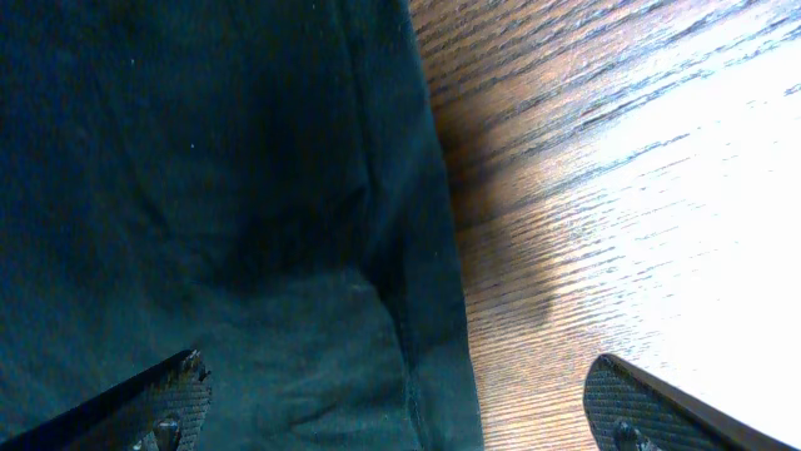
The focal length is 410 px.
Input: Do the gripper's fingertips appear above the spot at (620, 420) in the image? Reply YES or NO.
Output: YES
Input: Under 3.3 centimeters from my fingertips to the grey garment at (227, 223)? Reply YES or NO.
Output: NO
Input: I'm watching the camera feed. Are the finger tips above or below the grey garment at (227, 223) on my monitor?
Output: below
